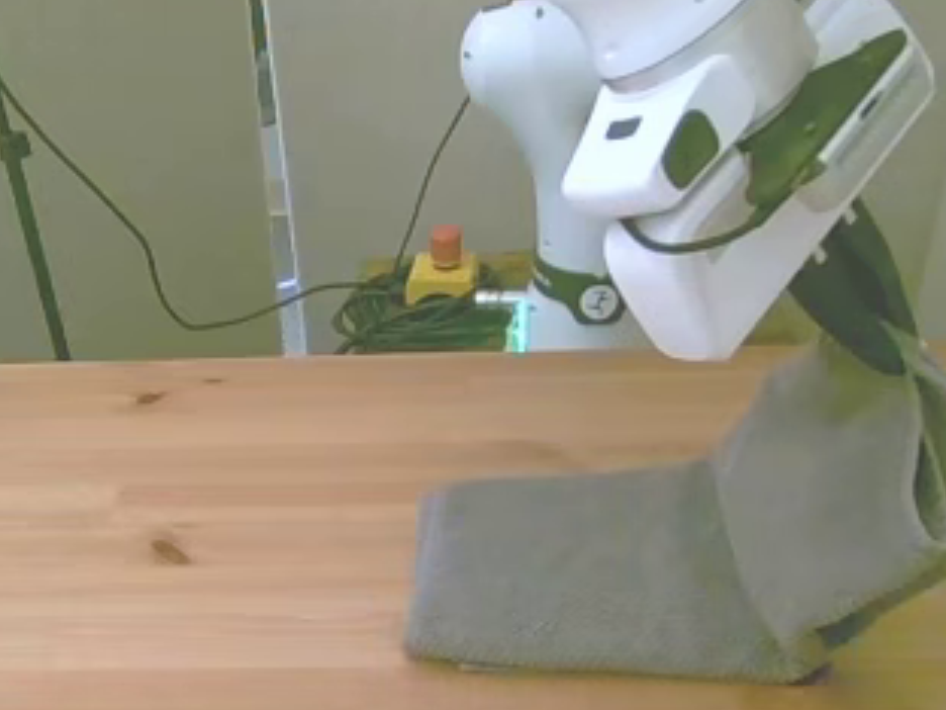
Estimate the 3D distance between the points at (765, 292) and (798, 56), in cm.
10.3
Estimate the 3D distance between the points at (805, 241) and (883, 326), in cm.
7.6
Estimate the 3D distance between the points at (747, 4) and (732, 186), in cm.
7.7
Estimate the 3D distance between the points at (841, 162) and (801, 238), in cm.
4.2
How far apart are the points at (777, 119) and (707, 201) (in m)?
0.05
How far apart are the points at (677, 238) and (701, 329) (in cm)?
4.4
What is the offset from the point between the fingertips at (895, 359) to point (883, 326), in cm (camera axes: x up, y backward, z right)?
1.5, 2.3, -1.5
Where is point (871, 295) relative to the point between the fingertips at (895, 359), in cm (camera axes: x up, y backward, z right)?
3.0, 2.3, -2.1
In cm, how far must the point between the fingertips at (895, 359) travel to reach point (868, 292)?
4.5
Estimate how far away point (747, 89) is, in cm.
50.1
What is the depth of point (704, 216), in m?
0.53
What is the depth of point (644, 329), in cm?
55.7
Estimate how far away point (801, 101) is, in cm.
52.8
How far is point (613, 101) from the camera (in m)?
0.54
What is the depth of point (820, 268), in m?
0.57
